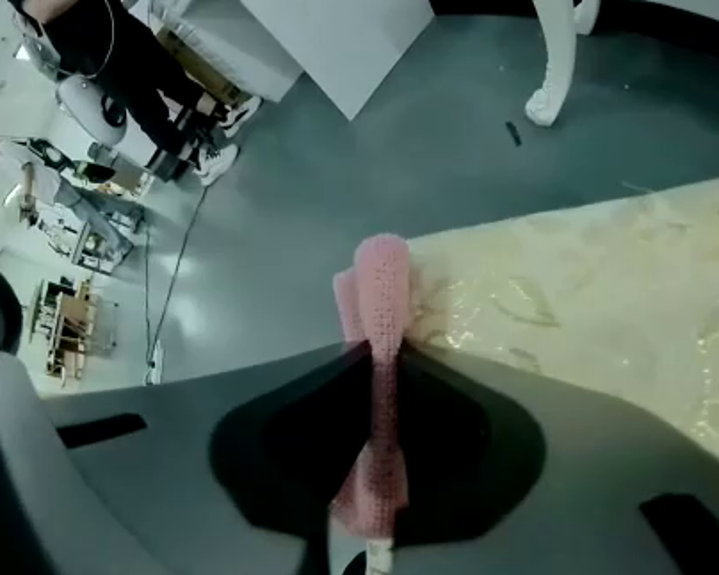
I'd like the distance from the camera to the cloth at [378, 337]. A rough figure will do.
Roughly 11 cm.
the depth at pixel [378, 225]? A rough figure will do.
Roughly 66 cm.
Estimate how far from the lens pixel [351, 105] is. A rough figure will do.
Roughly 74 cm.
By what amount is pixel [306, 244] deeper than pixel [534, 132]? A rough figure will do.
Roughly 33 cm.
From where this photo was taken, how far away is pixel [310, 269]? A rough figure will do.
Roughly 76 cm.
